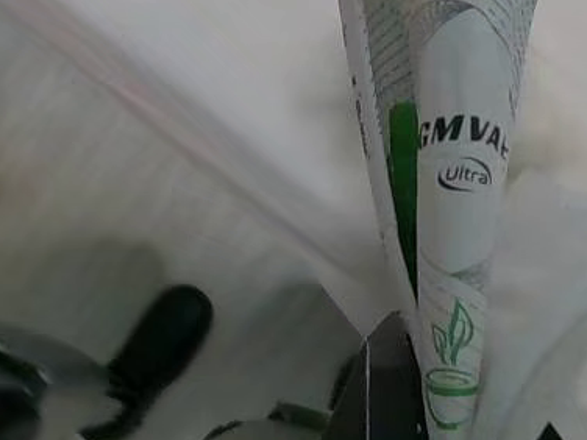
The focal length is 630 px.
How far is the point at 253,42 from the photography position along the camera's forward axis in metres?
0.212

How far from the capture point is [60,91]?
745mm

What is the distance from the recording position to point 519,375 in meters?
0.067

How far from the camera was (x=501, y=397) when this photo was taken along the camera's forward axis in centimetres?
6.6

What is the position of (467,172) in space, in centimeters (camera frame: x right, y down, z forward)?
(1.9, -0.5, 6.8)

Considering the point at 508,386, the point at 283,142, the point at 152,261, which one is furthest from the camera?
the point at 152,261

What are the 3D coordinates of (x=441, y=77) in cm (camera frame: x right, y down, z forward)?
(1.7, -1.7, 7.3)

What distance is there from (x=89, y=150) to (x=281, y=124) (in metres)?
0.571

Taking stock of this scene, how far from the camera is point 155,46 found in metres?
0.222

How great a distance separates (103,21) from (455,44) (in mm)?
181

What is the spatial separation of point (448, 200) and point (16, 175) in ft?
2.462

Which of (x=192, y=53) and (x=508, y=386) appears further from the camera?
(x=192, y=53)

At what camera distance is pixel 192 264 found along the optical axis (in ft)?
2.361

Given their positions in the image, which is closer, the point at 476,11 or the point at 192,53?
the point at 476,11

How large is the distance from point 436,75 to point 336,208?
0.135 metres

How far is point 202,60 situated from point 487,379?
173 millimetres

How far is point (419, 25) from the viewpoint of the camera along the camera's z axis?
78mm

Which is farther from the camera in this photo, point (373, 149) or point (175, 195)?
point (175, 195)

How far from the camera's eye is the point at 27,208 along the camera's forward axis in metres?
0.739

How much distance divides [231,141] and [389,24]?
0.138m

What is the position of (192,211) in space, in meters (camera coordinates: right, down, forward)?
(-0.109, -0.009, 0.719)

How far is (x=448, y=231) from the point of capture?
67mm

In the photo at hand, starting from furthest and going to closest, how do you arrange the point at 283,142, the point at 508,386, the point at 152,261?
the point at 152,261, the point at 283,142, the point at 508,386
